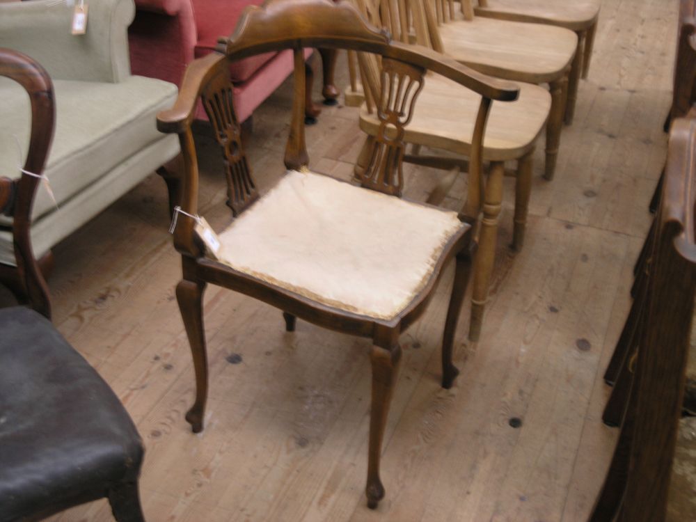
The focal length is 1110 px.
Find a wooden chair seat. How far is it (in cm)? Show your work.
Location: (340, 243)
Opposite edges: (221, 233), (443, 254)
Apparent span = √((443 − 221)² + (254 − 233)²) = 223 px
Actual span ≈ 41.7 cm
Depth = focal length × actual span ÷ apparent span = 1110 × 41.7 ÷ 223 = 207.6 cm
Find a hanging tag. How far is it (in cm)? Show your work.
Location: (207, 236)
Opposite edges: (198, 218), (217, 257)
Apparent span = √((217 − 198)² + (257 − 218)²) = 43 px
Actual span ≈ 8.0 cm
Depth = focal length × actual span ÷ apparent span = 1110 × 8.0 ÷ 43 = 206.5 cm
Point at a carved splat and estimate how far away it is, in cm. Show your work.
Location: (230, 143)
Opposite edges: (214, 77), (243, 208)
Apparent span = √((243 − 214)² + (208 − 77)²) = 134 px
Actual span ≈ 25.4 cm
Depth = focal length × actual span ÷ apparent span = 1110 × 25.4 ÷ 134 = 210.4 cm
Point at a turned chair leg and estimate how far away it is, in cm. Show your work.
Location: (486, 248)
Opposite edges: (473, 339), (498, 161)
Apparent span = √((498 − 473)² + (339 − 161)²) = 180 px
Actual span ≈ 39.0 cm
Depth = focal length × actual span ÷ apparent span = 1110 × 39.0 ÷ 180 = 240.5 cm
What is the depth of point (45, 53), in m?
2.593
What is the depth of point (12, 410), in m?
1.716
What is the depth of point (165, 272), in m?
2.694
